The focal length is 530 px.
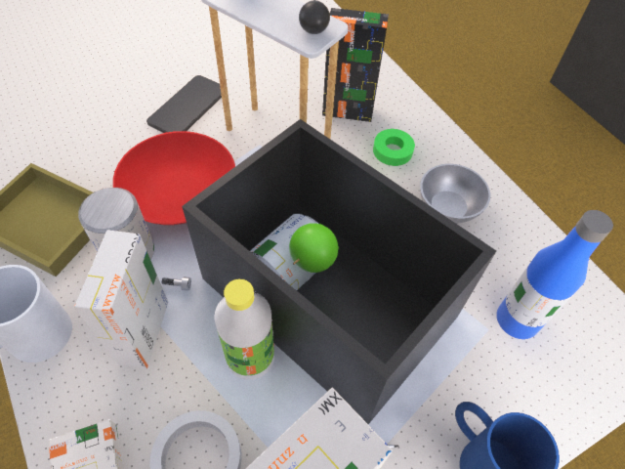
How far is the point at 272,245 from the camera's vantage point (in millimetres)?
686

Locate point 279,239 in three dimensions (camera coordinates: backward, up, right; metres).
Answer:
(-0.692, -0.007, -0.043)

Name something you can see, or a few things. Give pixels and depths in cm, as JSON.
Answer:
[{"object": "bolt", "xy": [178, 282], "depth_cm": 73.0}, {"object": "box", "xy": [356, 63], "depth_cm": 84.2}, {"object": "bowl", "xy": [455, 191], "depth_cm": 84.8}]

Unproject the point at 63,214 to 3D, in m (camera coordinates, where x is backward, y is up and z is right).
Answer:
(-0.803, 0.030, -0.378)

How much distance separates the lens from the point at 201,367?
0.68 metres

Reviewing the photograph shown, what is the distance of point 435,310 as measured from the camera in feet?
1.79

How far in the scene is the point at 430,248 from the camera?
65.5cm

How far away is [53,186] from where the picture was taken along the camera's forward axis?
2.732ft

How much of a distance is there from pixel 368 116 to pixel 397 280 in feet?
1.07

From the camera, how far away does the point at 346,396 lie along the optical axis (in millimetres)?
622

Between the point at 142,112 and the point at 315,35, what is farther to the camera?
the point at 142,112

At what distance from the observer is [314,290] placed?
2.433 feet

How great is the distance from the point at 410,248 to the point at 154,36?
71.2cm

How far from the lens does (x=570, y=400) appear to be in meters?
0.67

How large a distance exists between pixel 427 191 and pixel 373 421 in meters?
0.37

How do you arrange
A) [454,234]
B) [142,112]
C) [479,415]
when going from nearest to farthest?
1. [479,415]
2. [454,234]
3. [142,112]

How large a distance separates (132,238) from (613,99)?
189.1 cm

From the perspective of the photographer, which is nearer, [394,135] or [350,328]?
[350,328]
